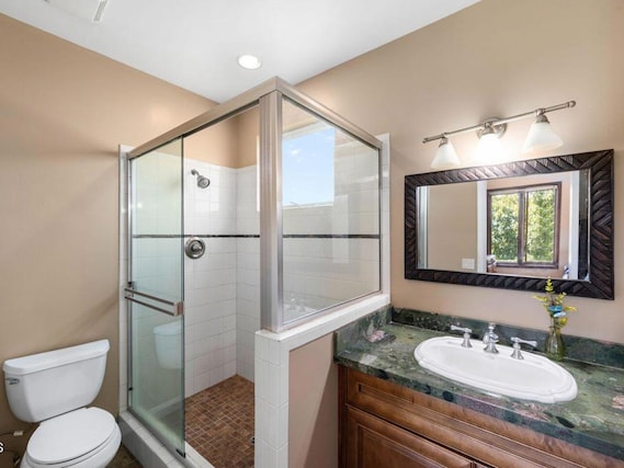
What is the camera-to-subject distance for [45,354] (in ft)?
5.37

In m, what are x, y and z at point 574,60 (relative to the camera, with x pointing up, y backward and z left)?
(0.80, -1.36, -1.20)

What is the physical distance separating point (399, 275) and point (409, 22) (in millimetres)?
1515

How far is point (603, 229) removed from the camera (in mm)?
1277

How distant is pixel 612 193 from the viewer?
4.17 ft

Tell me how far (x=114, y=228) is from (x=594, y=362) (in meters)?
2.78

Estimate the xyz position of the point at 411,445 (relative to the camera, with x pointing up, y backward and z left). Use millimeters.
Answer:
(-860, -1191, -404)

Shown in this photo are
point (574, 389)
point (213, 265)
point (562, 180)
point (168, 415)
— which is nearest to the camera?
point (574, 389)

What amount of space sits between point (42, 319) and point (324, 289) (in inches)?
65.6

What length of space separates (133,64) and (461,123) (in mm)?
2232

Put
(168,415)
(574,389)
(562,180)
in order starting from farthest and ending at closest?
(168,415)
(562,180)
(574,389)

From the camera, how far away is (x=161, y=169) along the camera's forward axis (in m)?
1.89

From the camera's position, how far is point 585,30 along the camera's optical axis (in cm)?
133

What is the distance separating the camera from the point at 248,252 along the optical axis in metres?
2.69

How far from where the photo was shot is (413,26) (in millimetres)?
1757

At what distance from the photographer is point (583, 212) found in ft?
4.34

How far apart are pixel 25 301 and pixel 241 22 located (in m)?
2.02

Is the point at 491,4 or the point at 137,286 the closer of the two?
the point at 491,4

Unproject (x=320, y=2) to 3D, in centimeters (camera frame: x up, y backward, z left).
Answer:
(123, -154, -4)

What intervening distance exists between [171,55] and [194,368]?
2417 mm

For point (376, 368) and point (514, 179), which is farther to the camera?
point (514, 179)

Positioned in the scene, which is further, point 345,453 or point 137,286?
point 137,286

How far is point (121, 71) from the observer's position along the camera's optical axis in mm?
2028
